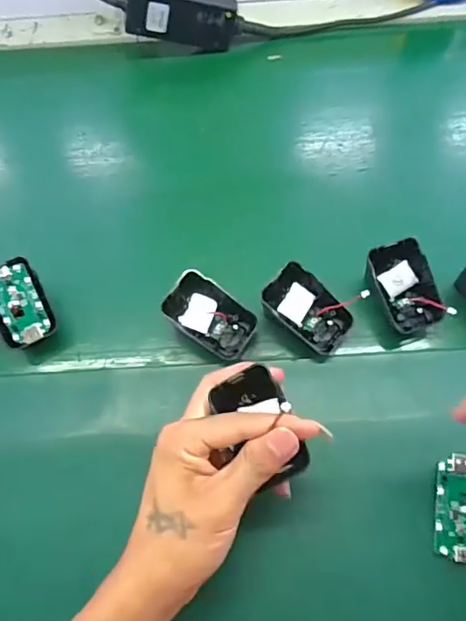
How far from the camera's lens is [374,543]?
1.298ft

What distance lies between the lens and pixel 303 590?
0.39 metres

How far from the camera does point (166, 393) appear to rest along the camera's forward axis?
37.8 cm

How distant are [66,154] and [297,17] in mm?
355

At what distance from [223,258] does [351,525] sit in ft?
1.55

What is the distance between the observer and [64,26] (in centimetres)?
58.7

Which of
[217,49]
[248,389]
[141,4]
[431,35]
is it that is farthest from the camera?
[431,35]

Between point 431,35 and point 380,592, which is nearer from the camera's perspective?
point 380,592

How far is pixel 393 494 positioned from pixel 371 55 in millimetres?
557

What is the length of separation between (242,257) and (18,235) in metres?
0.33

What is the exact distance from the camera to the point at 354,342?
0.42m

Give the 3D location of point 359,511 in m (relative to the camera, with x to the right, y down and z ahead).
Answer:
(0.103, 0.163, 0.406)

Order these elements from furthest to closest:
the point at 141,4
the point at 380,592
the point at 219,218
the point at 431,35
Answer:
the point at 219,218 > the point at 431,35 > the point at 141,4 > the point at 380,592

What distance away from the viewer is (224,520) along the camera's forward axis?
0.862ft

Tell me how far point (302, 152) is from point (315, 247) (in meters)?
0.15

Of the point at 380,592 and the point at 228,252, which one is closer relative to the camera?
the point at 380,592

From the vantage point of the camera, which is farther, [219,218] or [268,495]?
[219,218]

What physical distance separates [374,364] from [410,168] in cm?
45.3

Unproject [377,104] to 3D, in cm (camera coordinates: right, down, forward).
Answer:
(20.6, -29.3, 69.9)

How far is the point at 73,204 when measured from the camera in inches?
28.25

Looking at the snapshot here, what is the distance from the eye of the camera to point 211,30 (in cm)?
53.3

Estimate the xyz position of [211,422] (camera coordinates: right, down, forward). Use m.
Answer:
(-0.012, 0.063, 0.282)

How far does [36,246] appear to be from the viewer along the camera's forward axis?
0.71m
